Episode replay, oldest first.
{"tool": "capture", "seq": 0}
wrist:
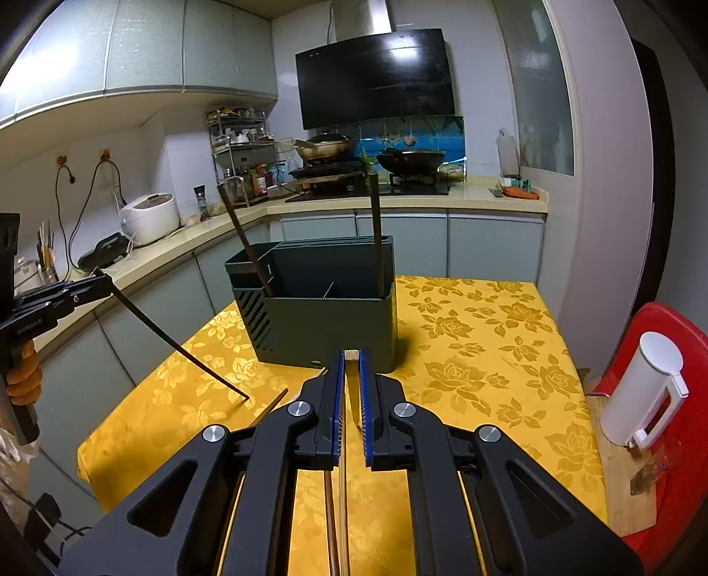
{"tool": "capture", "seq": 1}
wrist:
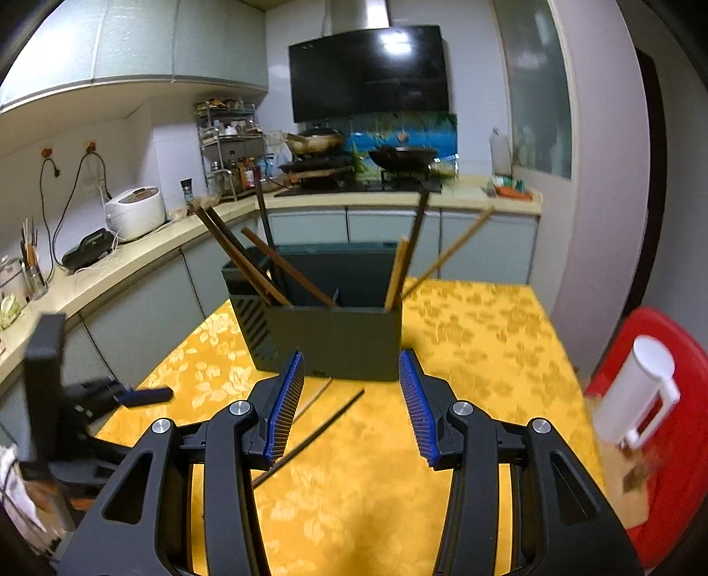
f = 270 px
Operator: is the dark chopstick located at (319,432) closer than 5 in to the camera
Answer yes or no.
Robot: no
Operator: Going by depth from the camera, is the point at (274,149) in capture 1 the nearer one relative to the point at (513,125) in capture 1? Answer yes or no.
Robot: no
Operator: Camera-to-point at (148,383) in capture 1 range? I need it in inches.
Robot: around 13.5 in
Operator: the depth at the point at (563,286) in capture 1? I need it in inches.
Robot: around 25.3 in
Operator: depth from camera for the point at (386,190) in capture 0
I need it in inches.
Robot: around 44.9 in
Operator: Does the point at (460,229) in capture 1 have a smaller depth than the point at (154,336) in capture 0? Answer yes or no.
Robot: no
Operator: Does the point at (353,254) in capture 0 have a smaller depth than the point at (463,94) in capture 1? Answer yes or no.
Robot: yes
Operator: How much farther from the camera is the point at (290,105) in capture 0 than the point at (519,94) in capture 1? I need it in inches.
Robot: 22.9 in
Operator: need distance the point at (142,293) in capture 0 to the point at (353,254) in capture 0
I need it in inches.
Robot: around 28.8 in
